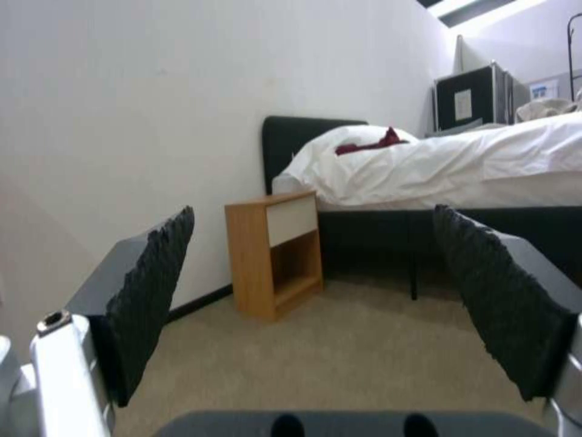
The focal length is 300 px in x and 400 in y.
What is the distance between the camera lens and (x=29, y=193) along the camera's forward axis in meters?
1.16

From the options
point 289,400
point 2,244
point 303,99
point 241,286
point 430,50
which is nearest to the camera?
point 289,400

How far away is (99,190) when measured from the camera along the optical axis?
1332mm

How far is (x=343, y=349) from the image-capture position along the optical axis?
3.677 ft

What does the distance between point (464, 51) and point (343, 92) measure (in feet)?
11.33

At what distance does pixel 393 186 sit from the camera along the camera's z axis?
4.531ft

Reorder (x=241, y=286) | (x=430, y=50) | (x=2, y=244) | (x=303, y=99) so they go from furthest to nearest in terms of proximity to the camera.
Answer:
1. (x=430, y=50)
2. (x=303, y=99)
3. (x=241, y=286)
4. (x=2, y=244)

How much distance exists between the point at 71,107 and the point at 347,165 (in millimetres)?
1288

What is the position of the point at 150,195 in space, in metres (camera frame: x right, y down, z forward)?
(-0.716, -0.088, 1.495)

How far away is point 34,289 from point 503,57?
5805 millimetres

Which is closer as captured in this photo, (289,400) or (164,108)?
(289,400)

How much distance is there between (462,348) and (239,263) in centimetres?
100.6

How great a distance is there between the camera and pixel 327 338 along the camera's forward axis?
47.60 inches

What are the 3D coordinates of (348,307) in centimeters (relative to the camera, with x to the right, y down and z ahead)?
(27.4, 32.3, 144.1)

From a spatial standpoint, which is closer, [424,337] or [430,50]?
[424,337]

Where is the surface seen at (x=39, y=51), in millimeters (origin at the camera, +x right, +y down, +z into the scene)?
(-1022, -506, 1191)

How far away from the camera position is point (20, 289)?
3.722 feet

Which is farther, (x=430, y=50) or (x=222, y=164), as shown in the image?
(x=430, y=50)

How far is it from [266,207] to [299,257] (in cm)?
45.2

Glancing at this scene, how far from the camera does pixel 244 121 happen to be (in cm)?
190.6

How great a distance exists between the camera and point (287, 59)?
216.7cm

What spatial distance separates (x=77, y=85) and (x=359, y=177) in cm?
132.6

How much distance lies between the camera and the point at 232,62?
183.6 cm
